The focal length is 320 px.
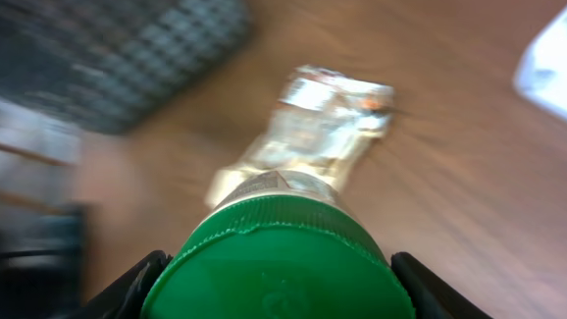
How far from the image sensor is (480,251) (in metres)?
0.271

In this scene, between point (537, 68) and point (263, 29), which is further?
point (263, 29)

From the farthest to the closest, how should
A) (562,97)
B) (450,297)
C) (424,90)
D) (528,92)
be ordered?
(424,90) → (528,92) → (562,97) → (450,297)

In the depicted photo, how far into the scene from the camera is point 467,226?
0.283 meters

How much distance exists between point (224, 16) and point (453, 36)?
0.316 m

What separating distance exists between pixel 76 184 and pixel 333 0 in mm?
567

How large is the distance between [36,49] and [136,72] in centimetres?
12.3

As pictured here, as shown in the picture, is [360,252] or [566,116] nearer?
[360,252]

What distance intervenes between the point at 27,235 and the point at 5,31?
301 mm

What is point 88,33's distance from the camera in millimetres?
416

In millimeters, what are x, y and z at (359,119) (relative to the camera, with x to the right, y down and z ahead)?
(86, -46, 359)

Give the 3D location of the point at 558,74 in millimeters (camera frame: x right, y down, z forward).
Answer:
(233, -72, 262)

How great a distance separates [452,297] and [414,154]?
11.43 inches

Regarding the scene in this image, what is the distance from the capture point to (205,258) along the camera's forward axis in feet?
0.234

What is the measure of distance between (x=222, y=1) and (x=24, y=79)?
29.0 cm

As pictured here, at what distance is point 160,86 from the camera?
52.9 centimetres

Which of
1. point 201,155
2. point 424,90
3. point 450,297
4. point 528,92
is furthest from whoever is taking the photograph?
point 201,155

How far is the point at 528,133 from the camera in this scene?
0.966 feet

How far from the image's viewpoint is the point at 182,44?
478mm

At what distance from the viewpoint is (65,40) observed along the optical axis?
41.2cm

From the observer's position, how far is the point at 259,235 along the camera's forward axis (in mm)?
70

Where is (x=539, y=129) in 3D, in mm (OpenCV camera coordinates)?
(240, -29, 292)
